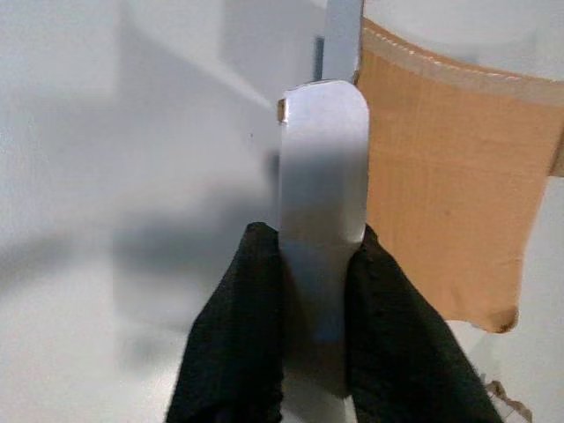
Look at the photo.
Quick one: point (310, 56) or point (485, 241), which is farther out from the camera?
point (485, 241)
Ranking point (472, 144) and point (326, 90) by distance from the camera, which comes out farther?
point (472, 144)
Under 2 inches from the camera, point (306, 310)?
no
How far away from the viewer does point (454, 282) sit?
8.3 inches
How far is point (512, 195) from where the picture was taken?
8.8 inches
